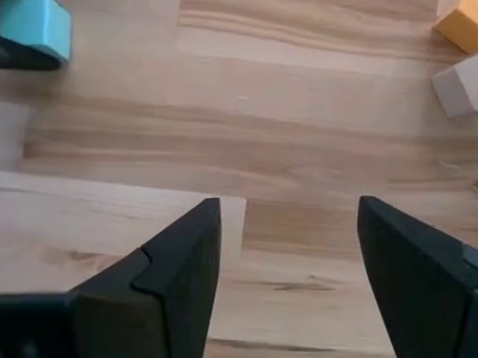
1. If the frame stays fixed, which way must the picture move to put the plain tan block at pixel column 473, row 85 in the centre, left or right?
Left
2. Suppose a pointer is wrongly resting on the teal cube at pixel column 32, row 19 instead of the orange block at pixel column 473, row 25. To fix it, should it slide left or right in the picture?
Right
3. In the camera's image, would moving the teal cube at pixel column 32, row 19 straight to the left head it toward the plain tan block at pixel column 473, row 85?
No
4. If the image were mistakenly rotated a full 360 degrees, which side of centre would the orange block at pixel column 473, row 25 land on, right or left?
Right
